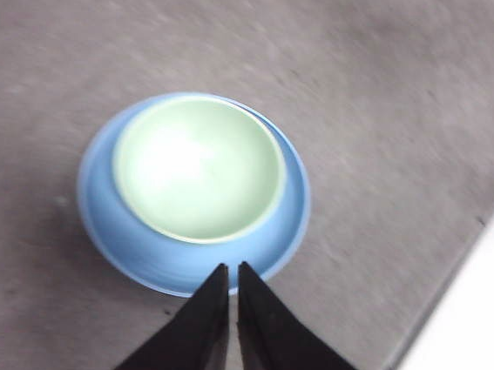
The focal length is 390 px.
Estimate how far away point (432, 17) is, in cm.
54.4
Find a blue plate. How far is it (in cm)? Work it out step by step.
Pixel: (170, 265)
Endpoints: (79, 202), (307, 185)
Size in the image = sqrt((307 - 79)^2 + (202 - 185)^2) = 229 px
True size: about 19.8 cm
Distance = focal length * true size / size in the image = 390 * 19.8 / 229 = 33.7 cm
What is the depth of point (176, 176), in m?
0.367
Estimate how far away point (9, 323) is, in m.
0.304
